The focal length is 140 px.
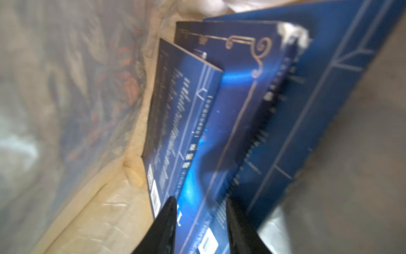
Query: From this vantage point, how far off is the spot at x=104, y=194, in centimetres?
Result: The depth at the spot at x=104, y=194 is 20.0 cm.
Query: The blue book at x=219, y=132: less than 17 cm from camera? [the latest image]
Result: Yes.
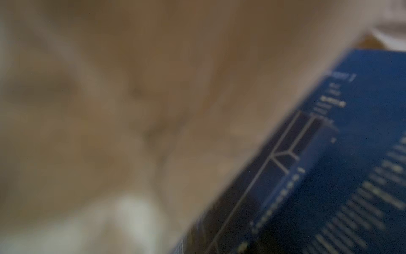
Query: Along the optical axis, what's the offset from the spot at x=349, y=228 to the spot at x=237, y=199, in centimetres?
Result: Along the optical axis, the spot at x=237, y=199 is offset behind the spot at x=349, y=228 by 2.8 cm.
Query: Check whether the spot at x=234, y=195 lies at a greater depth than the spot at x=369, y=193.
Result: Yes.
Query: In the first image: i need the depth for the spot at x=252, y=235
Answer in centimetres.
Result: The estimated depth of the spot at x=252, y=235 from the camera is 6.5 cm.
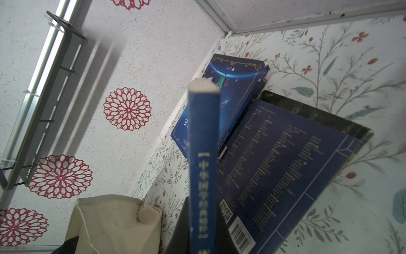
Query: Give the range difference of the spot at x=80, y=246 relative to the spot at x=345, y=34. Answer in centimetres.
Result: The distance from the camera to the spot at x=80, y=246 exceeds that to the spot at x=345, y=34 by 3.9 cm.
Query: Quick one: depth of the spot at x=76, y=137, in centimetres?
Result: The spot at x=76, y=137 appears at a camera distance of 54.3 cm.
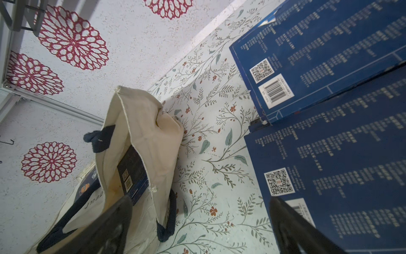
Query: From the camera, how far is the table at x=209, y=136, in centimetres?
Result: The picture puts the table at x=209, y=136 at a depth of 31.3 cm.
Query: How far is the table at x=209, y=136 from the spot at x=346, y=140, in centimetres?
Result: The table at x=209, y=136 and the spot at x=346, y=140 are 21.6 cm apart.
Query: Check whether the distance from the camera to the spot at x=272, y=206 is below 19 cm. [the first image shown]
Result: Yes.
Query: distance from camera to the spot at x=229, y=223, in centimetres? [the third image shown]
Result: The spot at x=229, y=223 lies at roughly 18.8 cm from the camera.
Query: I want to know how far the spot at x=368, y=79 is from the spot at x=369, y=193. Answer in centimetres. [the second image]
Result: Going straight from the spot at x=368, y=79 to the spot at x=369, y=193 covers 4.9 cm.
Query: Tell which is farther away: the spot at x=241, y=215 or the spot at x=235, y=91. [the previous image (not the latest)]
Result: As for the spot at x=241, y=215 and the spot at x=235, y=91, the farther away is the spot at x=235, y=91.
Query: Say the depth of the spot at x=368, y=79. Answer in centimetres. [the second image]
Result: The depth of the spot at x=368, y=79 is 6.8 cm.
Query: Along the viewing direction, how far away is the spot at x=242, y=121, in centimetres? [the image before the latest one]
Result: The camera is separated from the spot at x=242, y=121 by 22.7 cm.
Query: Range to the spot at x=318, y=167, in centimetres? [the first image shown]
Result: From where the picture was taken, the spot at x=318, y=167 is about 8.2 cm away.
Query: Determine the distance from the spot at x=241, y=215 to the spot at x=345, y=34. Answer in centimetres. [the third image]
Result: The spot at x=241, y=215 and the spot at x=345, y=34 sit about 27.6 cm from each other.
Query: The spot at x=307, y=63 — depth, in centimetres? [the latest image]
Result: The spot at x=307, y=63 appears at a camera distance of 16.4 cm.
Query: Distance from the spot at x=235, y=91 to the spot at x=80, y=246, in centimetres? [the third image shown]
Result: The straight-line distance between the spot at x=80, y=246 and the spot at x=235, y=91 is 36.5 cm.
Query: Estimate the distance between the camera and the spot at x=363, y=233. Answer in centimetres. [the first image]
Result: The camera is separated from the spot at x=363, y=233 by 6.9 cm.
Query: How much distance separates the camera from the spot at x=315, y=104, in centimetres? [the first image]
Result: The depth of the spot at x=315, y=104 is 6.5 cm.
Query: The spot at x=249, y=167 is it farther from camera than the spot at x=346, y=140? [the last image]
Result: Yes.
